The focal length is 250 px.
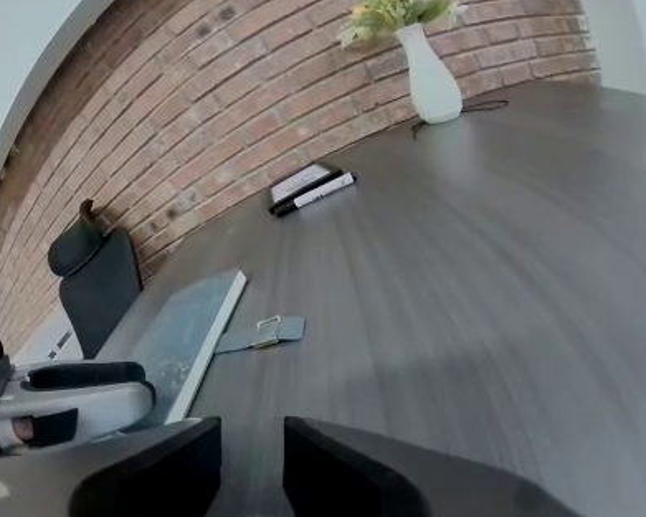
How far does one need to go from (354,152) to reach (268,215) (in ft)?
0.866

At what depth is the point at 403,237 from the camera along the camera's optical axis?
231 millimetres

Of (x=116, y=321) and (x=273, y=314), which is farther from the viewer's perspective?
(x=116, y=321)

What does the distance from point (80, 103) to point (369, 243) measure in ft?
2.937

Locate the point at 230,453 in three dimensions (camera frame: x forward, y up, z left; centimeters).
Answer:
(11.3, -11.6, 5.0)

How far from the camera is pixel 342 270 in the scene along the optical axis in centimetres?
22.7

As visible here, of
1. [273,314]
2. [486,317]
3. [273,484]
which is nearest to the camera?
[273,484]

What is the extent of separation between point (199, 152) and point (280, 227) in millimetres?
428

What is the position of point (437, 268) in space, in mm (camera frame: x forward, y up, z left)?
(182, -6, -83)

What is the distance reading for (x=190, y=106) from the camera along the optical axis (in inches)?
21.80

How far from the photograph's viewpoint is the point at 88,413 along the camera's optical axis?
0.265 ft

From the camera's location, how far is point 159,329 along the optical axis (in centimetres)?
25.3

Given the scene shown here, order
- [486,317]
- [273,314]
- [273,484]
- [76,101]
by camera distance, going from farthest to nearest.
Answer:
[76,101] → [273,314] → [486,317] → [273,484]

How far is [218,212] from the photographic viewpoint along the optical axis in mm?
708

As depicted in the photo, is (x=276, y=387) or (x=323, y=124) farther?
(x=323, y=124)

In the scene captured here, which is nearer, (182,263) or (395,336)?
(395,336)

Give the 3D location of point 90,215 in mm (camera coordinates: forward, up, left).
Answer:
(559, 165, 701)

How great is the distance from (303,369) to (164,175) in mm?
730

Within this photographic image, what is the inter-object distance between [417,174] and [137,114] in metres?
0.712

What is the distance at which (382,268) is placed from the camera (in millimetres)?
207

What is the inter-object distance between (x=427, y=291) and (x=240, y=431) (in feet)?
0.500

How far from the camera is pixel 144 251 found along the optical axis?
2.427 ft

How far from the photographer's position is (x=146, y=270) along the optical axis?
775 millimetres
